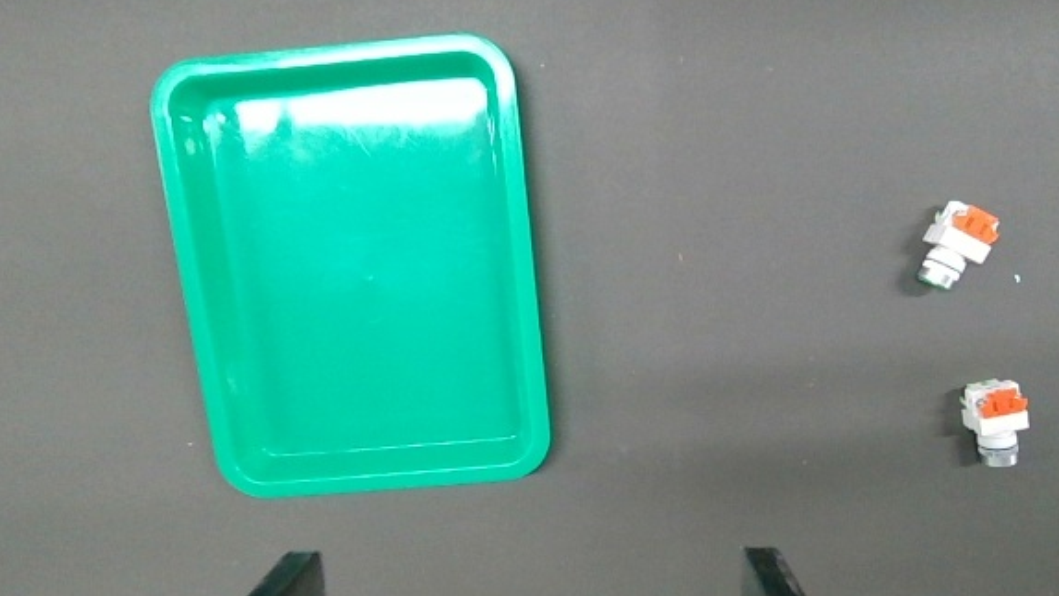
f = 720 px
The green tray measures twenty-six centimetres across.
